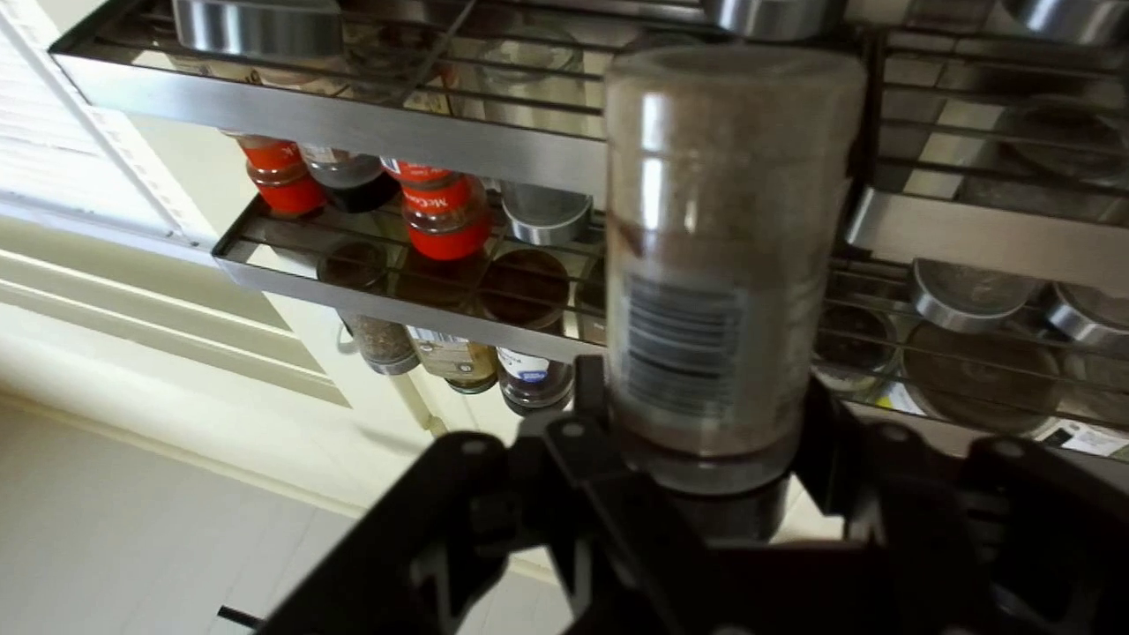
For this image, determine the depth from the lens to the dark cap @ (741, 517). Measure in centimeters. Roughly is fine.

13cm

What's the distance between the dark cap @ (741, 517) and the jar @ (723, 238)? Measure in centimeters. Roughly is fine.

6cm

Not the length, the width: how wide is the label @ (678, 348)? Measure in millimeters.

22mm

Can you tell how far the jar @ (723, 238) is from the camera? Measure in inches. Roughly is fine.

4in

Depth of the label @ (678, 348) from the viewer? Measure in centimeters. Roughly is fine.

12cm

